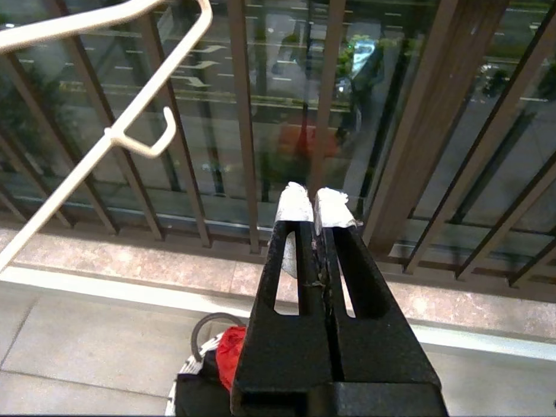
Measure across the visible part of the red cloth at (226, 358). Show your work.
Actual span: about 12.5 cm
Edge pixels: (220, 381), (235, 326)
Apparent span = sqrt((235 - 220)^2 + (381 - 326)^2) = 57 px
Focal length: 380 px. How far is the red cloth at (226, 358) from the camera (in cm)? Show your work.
Depth = focal length * actual span / apparent span = 380 * 12.5 / 57 = 83.3 cm
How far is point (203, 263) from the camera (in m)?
1.055
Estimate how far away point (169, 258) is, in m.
1.067
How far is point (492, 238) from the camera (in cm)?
80.3
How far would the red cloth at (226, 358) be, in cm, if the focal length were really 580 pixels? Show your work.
Depth = focal length * actual span / apparent span = 580 * 12.5 / 57 = 127.2 cm
